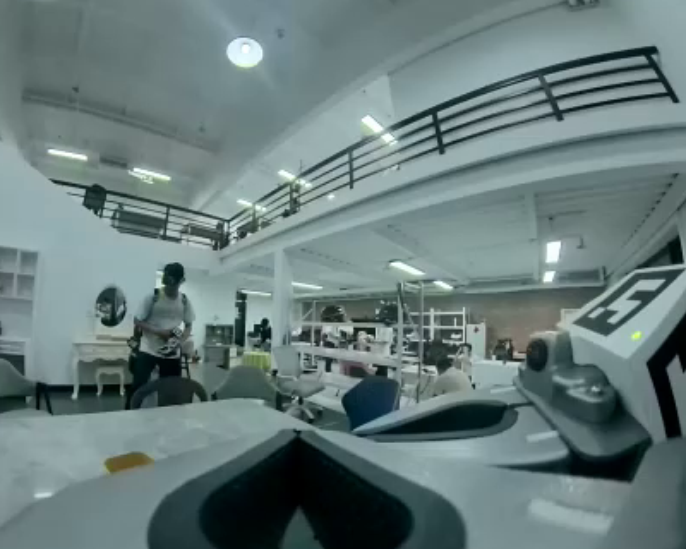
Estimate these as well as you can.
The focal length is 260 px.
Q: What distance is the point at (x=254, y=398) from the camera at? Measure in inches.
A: 66.1 in
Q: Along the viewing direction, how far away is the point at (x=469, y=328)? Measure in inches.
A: 258.8 in
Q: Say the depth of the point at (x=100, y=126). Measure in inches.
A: 162.2 in
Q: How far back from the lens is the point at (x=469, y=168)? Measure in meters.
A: 2.381 m
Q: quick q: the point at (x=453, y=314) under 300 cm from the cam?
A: nope
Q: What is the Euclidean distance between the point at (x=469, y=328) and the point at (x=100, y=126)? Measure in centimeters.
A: 1044.1 cm
